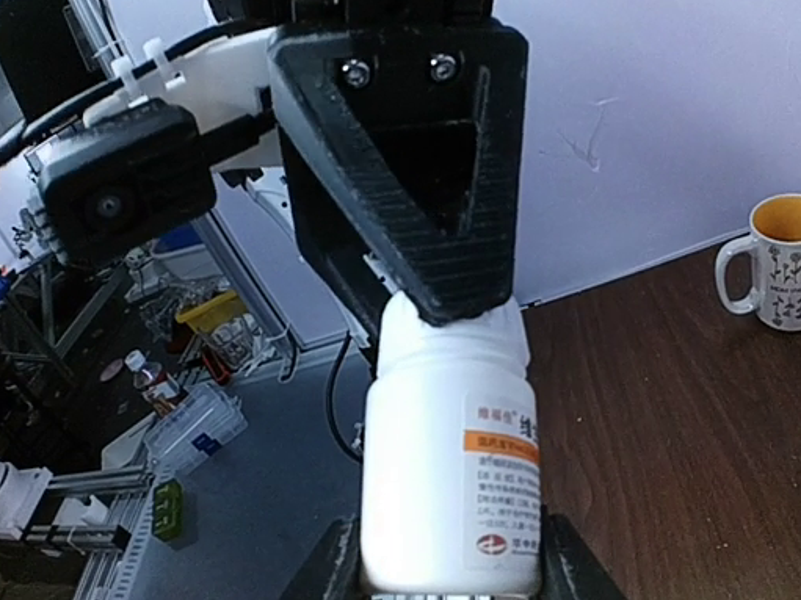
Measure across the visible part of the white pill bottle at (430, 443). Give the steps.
Physical size ≈ 2.8 cm
Edge pixels: (366, 442), (537, 446)
Size in pixels = √((537 − 366)² + (446 − 442)²) = 171 px
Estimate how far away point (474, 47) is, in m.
0.122
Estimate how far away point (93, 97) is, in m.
0.124
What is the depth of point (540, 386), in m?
0.569
